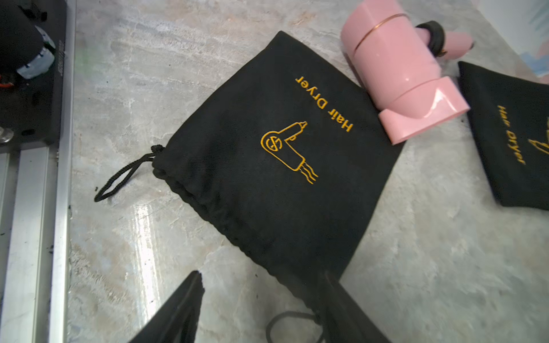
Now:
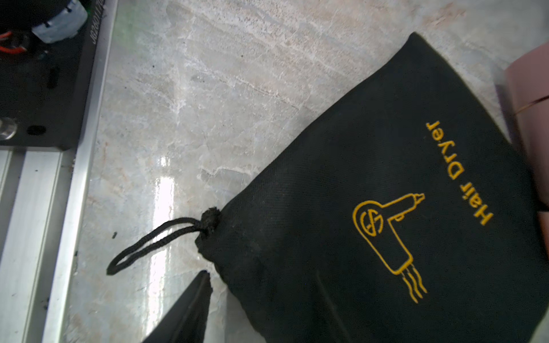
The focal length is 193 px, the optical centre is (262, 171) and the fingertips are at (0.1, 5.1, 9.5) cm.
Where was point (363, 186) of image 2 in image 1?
[263, 123]
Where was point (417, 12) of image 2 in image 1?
[284, 20]
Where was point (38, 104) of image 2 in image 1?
[26, 117]
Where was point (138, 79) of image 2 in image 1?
[97, 91]
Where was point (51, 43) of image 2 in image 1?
[30, 79]
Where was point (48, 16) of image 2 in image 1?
[27, 60]
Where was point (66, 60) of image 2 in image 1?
[43, 87]
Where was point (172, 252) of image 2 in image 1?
[140, 191]
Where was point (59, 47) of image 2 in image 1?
[37, 80]
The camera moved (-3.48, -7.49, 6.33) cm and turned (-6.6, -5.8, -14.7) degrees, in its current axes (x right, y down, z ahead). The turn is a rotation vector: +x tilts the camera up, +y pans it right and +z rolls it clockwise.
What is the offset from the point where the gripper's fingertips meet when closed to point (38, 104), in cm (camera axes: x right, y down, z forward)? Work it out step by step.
Match in image 1: (26, 117)
Lens distortion: small
With the camera's turn undone = (26, 117) rotated by (6.6, 5.8, 14.7) degrees = (81, 46)
Shift in y = 46 - 104 = -58 px
Pixels from centre = 46 - 171 = -125 px
Depth = (focal length * move down - pixels from centre * move ahead) / shift = (193 * (-7.49) - (-125) * 6.33) / (-58) = (-1445.57 - (-791.25)) / (-58) = -654.32 / (-58) = 11.3 cm
Right of the camera: about -13.2 cm
Down from the camera: about -3.7 cm
Offset = (right, down, depth) - fingertips = (-13.2, -3.7, 11.3) - (0.1, 5.1, 9.5) = (-13.3, -8.8, 1.8) cm
If I closed now, would that point be between the fingertips? no
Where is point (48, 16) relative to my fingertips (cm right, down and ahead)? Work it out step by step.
Match in image 1: (27, 60)
Lens distortion: small, but non-square pixels can throw off triangulation
Depth: about 11.7 cm
Right of the camera: about -13.0 cm
Down from the camera: about -8.9 cm
Offset = (right, down, depth) - fingertips = (-13.0, -8.9, 11.7) - (0.1, 5.1, 9.5) = (-13.1, -14.0, 2.2) cm
If I closed now, would that point be between the fingertips? no
